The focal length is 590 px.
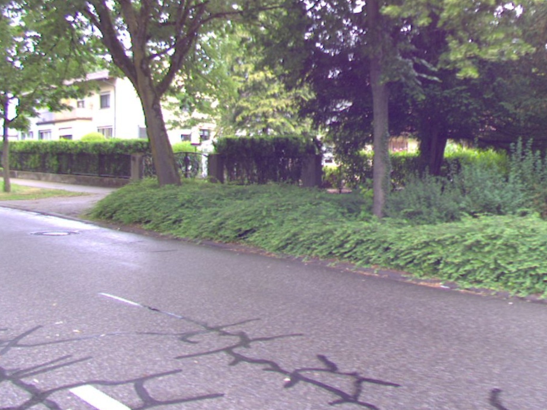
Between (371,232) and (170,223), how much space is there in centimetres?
520

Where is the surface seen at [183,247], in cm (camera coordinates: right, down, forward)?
(-165, 75, 1177)

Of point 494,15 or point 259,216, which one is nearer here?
point 494,15

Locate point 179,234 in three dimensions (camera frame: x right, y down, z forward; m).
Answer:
(-1.75, 0.54, 11.96)

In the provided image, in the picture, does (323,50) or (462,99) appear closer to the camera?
(462,99)

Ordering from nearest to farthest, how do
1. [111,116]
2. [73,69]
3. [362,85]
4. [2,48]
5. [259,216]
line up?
[259,216], [362,85], [2,48], [73,69], [111,116]

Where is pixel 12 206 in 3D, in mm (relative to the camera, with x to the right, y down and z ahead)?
(-7502, -33, 18848)

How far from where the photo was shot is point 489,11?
23.2ft

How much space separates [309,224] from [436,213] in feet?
7.23

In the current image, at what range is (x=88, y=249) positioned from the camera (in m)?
10.3

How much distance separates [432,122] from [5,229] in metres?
9.79

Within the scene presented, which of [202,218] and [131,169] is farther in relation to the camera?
[131,169]

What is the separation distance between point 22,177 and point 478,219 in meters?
27.9

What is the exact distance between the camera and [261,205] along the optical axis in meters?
11.0

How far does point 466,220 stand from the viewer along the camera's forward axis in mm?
8112

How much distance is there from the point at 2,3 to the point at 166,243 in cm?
719

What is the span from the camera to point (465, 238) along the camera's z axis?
297 inches

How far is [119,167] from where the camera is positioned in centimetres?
2475

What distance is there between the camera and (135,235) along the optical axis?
12368 mm

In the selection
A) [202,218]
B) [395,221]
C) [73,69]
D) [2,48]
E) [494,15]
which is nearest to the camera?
[494,15]

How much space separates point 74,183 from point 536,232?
2340 cm

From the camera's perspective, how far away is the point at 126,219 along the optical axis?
1373 centimetres

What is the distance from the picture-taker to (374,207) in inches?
430
